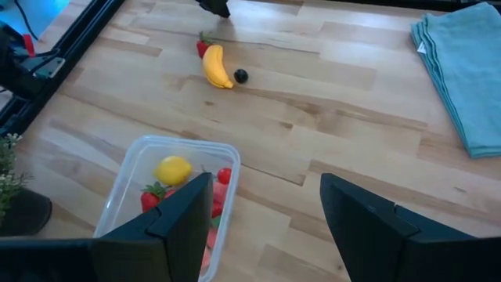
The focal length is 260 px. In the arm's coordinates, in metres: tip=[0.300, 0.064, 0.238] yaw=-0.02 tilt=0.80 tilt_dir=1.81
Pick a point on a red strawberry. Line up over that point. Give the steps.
Red strawberry: at (220, 188)
Spot straight below the gripper: (306, 228)
Offset right in the picture ≈ -0.113 m
Offset up in the picture ≈ 0.054 m
Picture right, in the arm's axes = (cos(yaw), sin(yaw)) = (cos(-0.02), sin(-0.02)) = (1.000, -0.020)
Picture up, in the arm's axes = (-sin(yaw), cos(yaw)) = (0.020, 1.000)
Move = offset right · picture right + offset up · picture up = -0.113 · (1.000, -0.020) + 0.054 · (0.020, 1.000) = (-0.112, 0.056) m
Goal = tip + move = (0.300, 0.064) + (-0.112, 0.056) = (0.188, 0.120) m
Length of the move = √((-0.112)² + 0.056²) = 0.125 m
Lined up before the move (within 0.02 m)? 0.125 ≥ 0.02, so no
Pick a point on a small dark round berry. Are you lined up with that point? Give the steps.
Small dark round berry: at (240, 74)
Spot straight below the gripper: (306, 228)
Offset right in the picture ≈ -0.089 m
Offset up in the picture ≈ 0.248 m
Picture right, in the arm's axes = (cos(yaw), sin(yaw)) = (cos(-0.02), sin(-0.02)) = (1.000, -0.020)
Picture up, in the arm's axes = (-sin(yaw), cos(yaw)) = (0.020, 1.000)
Move = offset right · picture right + offset up · picture up = -0.089 · (1.000, -0.020) + 0.248 · (0.020, 1.000) = (-0.084, 0.250) m
Goal = tip + move = (0.300, 0.064) + (-0.084, 0.250) = (0.216, 0.314) m
Length of the move = √((-0.084)² + 0.250²) = 0.264 m
Lined up (within 0.02 m)? 0.264 ≥ 0.02, so no
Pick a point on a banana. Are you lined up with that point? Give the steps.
Banana: at (214, 71)
Spot straight below the gripper: (306, 228)
Offset right in the picture ≈ -0.132 m
Offset up in the picture ≈ 0.255 m
Picture right, in the arm's axes = (cos(yaw), sin(yaw)) = (cos(-0.02), sin(-0.02)) = (1.000, -0.020)
Picture up, in the arm's axes = (-sin(yaw), cos(yaw)) = (0.020, 1.000)
Move = offset right · picture right + offset up · picture up = -0.132 · (1.000, -0.020) + 0.255 · (0.020, 1.000) = (-0.127, 0.258) m
Goal = tip + move = (0.300, 0.064) + (-0.127, 0.258) = (0.173, 0.322) m
Length of the move = √((-0.127)² + 0.258²) = 0.288 m
Lined up (within 0.02 m)? 0.288 ≥ 0.02, so no
